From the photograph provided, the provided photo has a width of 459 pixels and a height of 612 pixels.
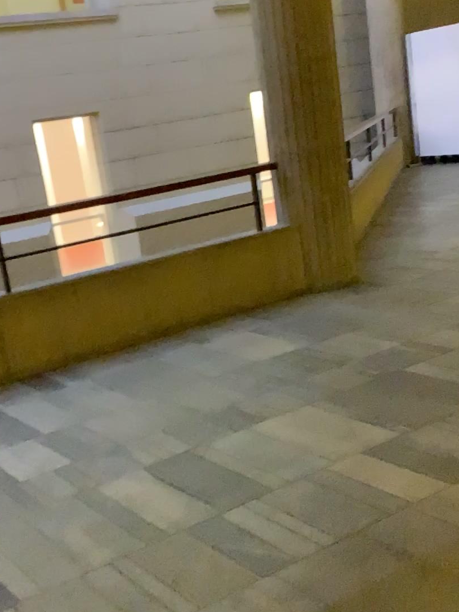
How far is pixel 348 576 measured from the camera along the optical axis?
8.54 ft

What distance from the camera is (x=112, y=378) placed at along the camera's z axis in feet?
16.2

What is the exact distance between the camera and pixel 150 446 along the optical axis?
3874mm

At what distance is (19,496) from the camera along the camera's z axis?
3.51m

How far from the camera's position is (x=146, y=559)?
287 centimetres

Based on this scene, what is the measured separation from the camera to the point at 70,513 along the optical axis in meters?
3.30

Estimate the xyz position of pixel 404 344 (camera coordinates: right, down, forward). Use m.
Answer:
(0.92, 0.21, 4.76)

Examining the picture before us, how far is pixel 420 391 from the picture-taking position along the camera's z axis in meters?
4.06

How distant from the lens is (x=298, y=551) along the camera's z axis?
2794 mm

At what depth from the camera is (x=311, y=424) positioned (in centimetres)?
384
